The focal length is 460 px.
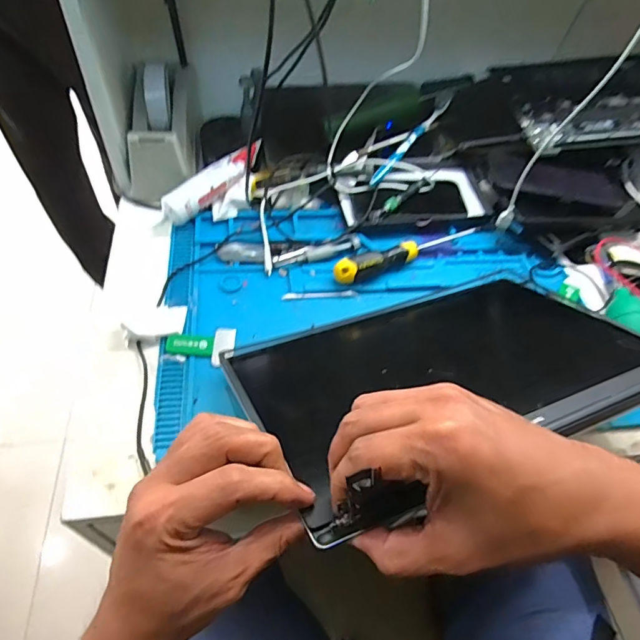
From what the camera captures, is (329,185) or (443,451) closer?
(443,451)

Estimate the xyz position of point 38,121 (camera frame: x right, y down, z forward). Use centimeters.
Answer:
(-61.5, -43.4, 101.3)

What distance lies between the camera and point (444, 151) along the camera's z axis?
66.6cm

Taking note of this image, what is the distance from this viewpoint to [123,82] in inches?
23.37

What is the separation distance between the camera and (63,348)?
4.759ft

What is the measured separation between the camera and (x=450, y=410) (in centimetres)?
22.8

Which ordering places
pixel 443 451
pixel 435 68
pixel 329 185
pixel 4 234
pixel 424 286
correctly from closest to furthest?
pixel 443 451 → pixel 424 286 → pixel 329 185 → pixel 435 68 → pixel 4 234

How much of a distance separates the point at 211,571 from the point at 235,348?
0.25 m

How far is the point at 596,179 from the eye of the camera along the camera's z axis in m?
0.63

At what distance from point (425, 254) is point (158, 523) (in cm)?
43.7

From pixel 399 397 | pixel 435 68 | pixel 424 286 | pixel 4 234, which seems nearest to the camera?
pixel 399 397

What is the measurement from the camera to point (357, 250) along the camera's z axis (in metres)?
0.57

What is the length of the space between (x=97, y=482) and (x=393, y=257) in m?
0.37

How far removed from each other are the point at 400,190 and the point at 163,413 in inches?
15.75

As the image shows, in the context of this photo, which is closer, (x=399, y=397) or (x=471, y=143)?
(x=399, y=397)

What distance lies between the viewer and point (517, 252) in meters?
0.61

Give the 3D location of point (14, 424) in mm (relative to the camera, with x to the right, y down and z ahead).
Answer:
(-844, 289, 1283)

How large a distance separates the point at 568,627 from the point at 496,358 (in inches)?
12.17

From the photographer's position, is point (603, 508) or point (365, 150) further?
point (365, 150)

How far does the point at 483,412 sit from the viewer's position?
23.2 centimetres

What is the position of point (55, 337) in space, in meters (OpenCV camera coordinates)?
(-0.836, 0.054, 1.465)

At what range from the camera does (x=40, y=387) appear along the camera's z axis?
4.488 feet

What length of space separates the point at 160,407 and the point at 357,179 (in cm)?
38.1
